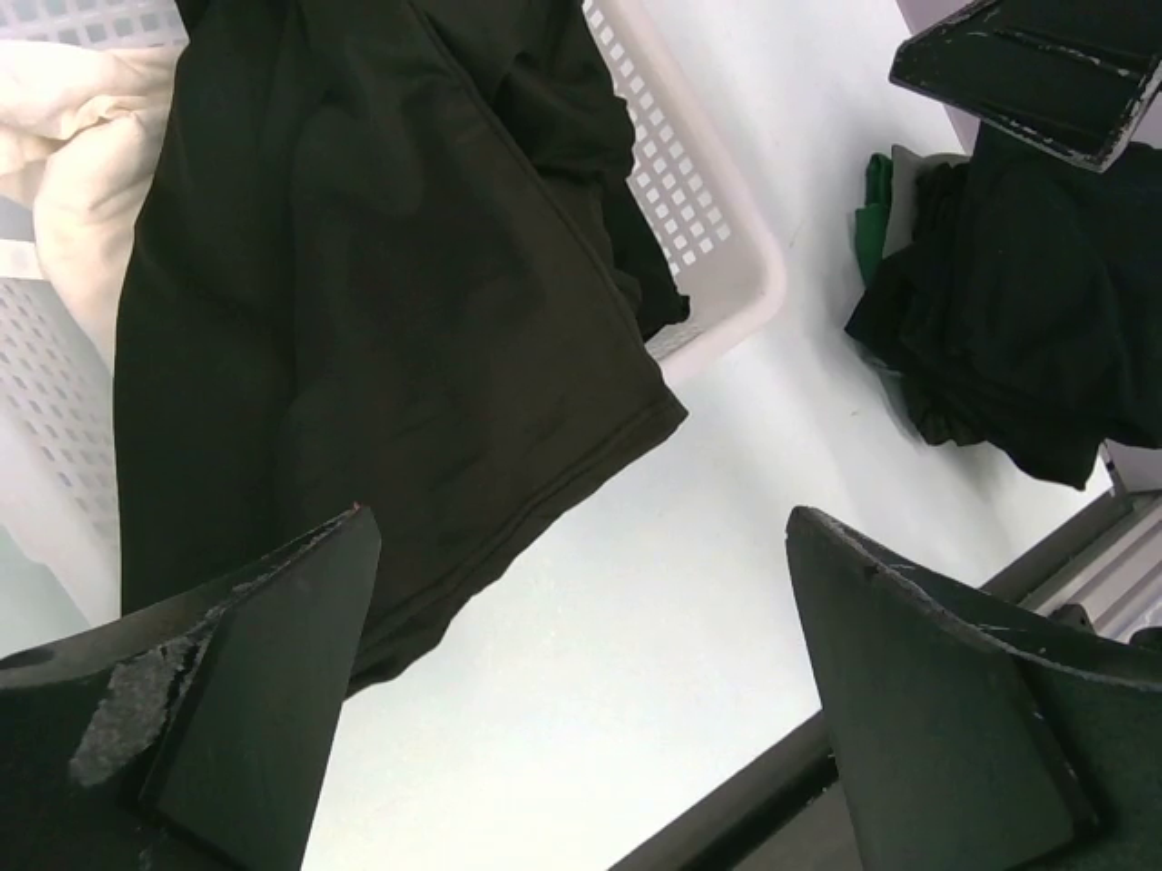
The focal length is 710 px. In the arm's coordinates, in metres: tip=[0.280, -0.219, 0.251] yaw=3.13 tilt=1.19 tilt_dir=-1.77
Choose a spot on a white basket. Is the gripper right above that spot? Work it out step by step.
White basket: pixel (59, 503)
Spot straight below the gripper: (443, 571)
Offset right in the image ≈ -0.123 m
Offset up in the image ≈ 0.019 m
Image right, in the arm's axes = (cos(yaw), sin(yaw)) = (cos(3.13), sin(3.13)) = (-1.000, 0.012)
Image up, in the arm's axes = (-sin(yaw), cos(yaw)) = (-0.012, -1.000)
Move = offset right * image right + offset up * image up = -0.123 * (-1.000, 0.012) + 0.019 * (-0.012, -1.000) = (0.123, -0.020) m
New position = tip + move = (0.280, -0.219) + (0.123, -0.020) = (0.403, -0.239) m
Distance to move = sqrt(0.123^2 + (-0.020)^2) = 0.125 m
Lined up (within 0.02 m)? 0.125 >= 0.02, so no
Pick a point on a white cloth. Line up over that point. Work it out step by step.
White cloth: pixel (82, 109)
Spot straight below the gripper: (443, 571)
Offset right in the image ≈ -0.146 m
Offset up in the image ≈ 0.182 m
Image right, in the arm's axes = (cos(yaw), sin(yaw)) = (cos(3.13), sin(3.13)) = (-1.000, 0.012)
Image up, in the arm's axes = (-sin(yaw), cos(yaw)) = (-0.012, -1.000)
Move = offset right * image right + offset up * image up = -0.146 * (-1.000, 0.012) + 0.182 * (-0.012, -1.000) = (0.144, -0.184) m
New position = tip + move = (0.280, -0.219) + (0.144, -0.184) = (0.424, -0.403) m
Distance to move = sqrt(0.144^2 + (-0.184)^2) = 0.234 m
Already lined up (within 0.02 m)? 0.234 >= 0.02, so no
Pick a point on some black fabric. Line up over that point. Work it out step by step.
Black fabric: pixel (382, 289)
Spot straight below the gripper: (443, 571)
Offset right in the image ≈ -0.030 m
Offset up in the image ≈ 0.102 m
Image right, in the arm's axes = (cos(yaw), sin(yaw)) = (cos(3.13), sin(3.13)) = (-1.000, 0.012)
Image up, in the arm's axes = (-sin(yaw), cos(yaw)) = (-0.012, -1.000)
Move = offset right * image right + offset up * image up = -0.030 * (-1.000, 0.012) + 0.102 * (-0.012, -1.000) = (0.029, -0.102) m
New position = tip + move = (0.280, -0.219) + (0.029, -0.102) = (0.309, -0.321) m
Distance to move = sqrt(0.029^2 + (-0.102)^2) = 0.106 m
Already lined up (within 0.02 m)? 0.106 >= 0.02, so no
